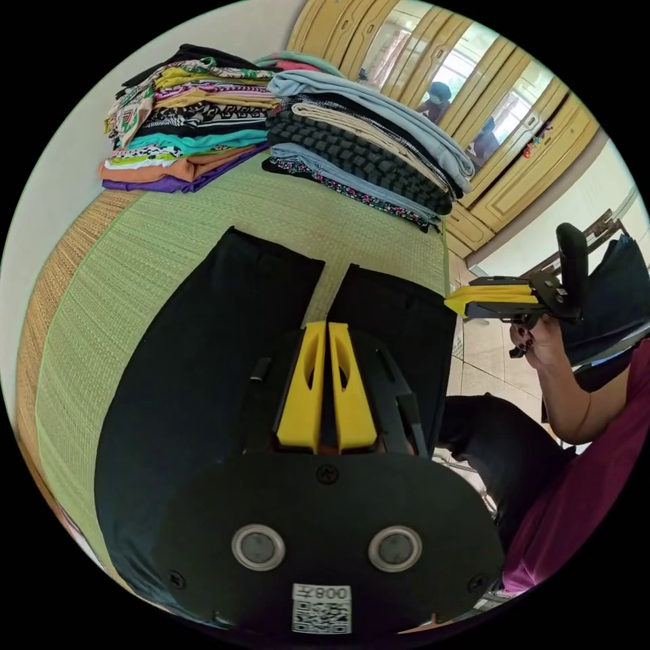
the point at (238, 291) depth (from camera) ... 27 cm.
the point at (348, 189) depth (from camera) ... 40 cm.
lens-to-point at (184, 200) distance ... 30 cm.
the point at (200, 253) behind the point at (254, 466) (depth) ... 23 cm.
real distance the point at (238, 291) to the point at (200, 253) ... 12 cm.
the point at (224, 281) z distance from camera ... 27 cm.
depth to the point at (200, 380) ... 22 cm.
